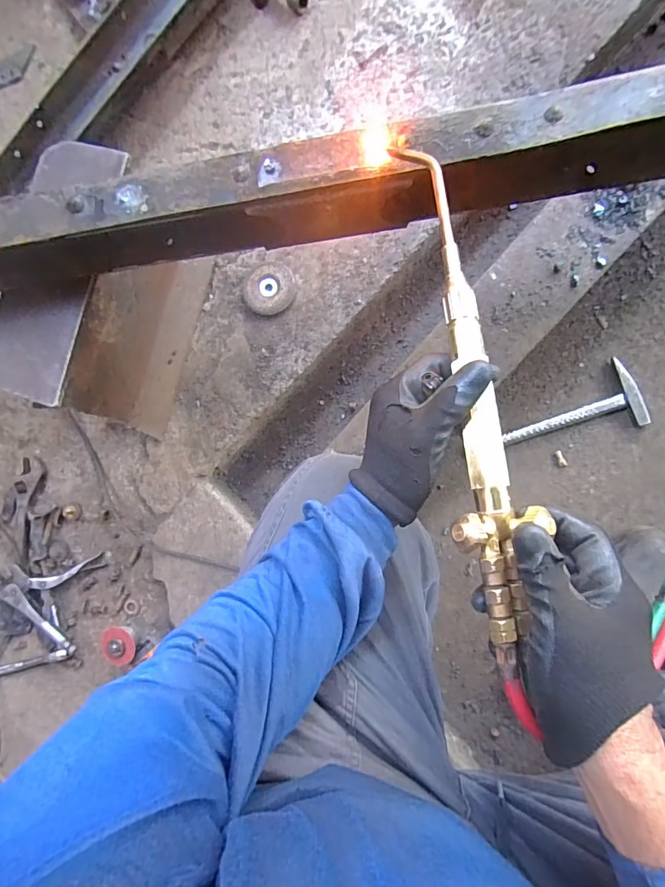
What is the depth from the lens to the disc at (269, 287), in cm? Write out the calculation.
Edges: (242, 291), (297, 291)
Actual size parallel to the image plane ≈ 9.2 cm
Apparent size = 297 - 242 = 55 px
Focal length ≈ 440 px
Distance = focal length * actual size / apparent size = 440 * 9.2 / 55 = 73.6 cm
